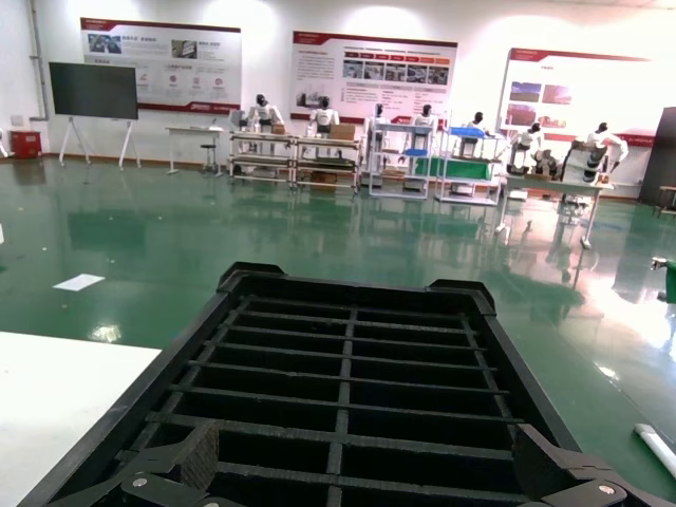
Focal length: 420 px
(1) Determine whether the surface at 185,278 is located at a distance greater than 4 ft from the camera.
Solution: Yes.
(2) Relative to the camera, is the surface at 173,214 nearer than the surface at 351,261?
Solution: No.
(3) How far back is the surface at 506,118 relative to the surface at 92,359, as seen by the camera? (Unit: feet) Tell me briefly.
Solution: About 17.3 ft.
(4) Which object, the surface at 376,308 or the surface at 270,230, has more distance to the camera? Answer in a sentence.
Solution: The surface at 270,230 is further.
(5) Distance, the surface at 506,118 to the surface at 92,359? (Unit: feet) Answer in a sentence.
Solution: They're about 20.6 ft apart.
